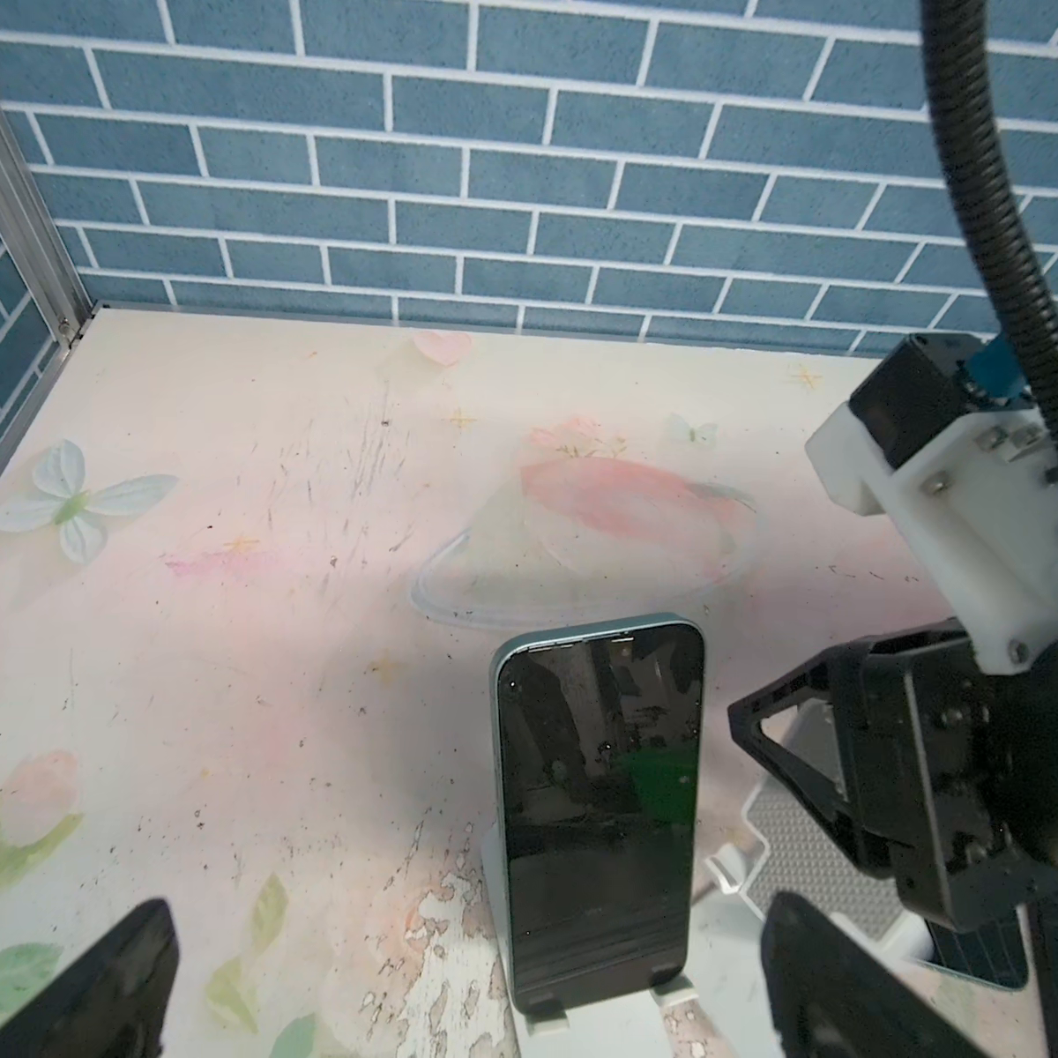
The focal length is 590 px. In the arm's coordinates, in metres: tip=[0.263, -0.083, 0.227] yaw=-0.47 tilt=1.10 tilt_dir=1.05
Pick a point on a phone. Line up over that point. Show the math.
Phone: at (595, 689)
Going straight down, the gripper lands at: (416, 1002)
Offset right in the picture ≈ 0.050 m
Offset up in the picture ≈ 0.070 m
Picture right, in the arm's axes = (cos(yaw), sin(yaw)) = (cos(-0.47), sin(-0.47)) = (0.892, -0.453)
Picture up, in the arm's axes = (-sin(yaw), cos(yaw)) = (0.453, 0.892)
Move = offset right × picture right + offset up × picture up = 0.050 × (0.892, -0.453) + 0.070 × (0.453, 0.892) = (0.076, 0.040) m
Target = tip + move = (0.263, -0.083) + (0.076, 0.040) = (0.339, -0.043) m
Length of the move = √(0.076² + 0.040²) = 0.086 m
Already lined up (within 0.02 m)? 0.086 ≥ 0.02, so no
